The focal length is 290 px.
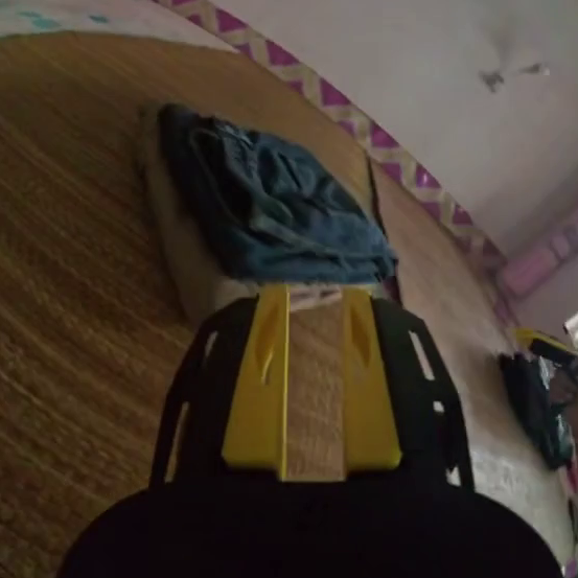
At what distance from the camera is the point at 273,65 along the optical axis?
4.870 ft

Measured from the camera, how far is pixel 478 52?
1195 mm

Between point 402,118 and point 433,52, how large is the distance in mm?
471

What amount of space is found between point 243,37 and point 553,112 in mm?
2080

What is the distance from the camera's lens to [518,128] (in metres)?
1.41

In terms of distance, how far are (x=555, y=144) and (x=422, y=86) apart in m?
1.08

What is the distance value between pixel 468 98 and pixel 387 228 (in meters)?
1.27

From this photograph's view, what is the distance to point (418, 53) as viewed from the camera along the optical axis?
1310 mm

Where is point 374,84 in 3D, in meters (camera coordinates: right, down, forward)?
(0.488, -1.240, 1.489)

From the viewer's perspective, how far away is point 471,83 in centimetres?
133.2

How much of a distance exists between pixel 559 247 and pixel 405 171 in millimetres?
1326

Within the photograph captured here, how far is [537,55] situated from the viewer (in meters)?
1.05

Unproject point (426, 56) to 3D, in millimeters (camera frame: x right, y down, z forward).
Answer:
(780, -1387, 1310)

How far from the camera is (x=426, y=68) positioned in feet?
4.45

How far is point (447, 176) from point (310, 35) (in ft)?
4.20

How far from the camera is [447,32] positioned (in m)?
1.18

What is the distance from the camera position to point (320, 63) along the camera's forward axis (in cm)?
145.7

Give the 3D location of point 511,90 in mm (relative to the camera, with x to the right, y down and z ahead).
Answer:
(1371, -1272, 1272)
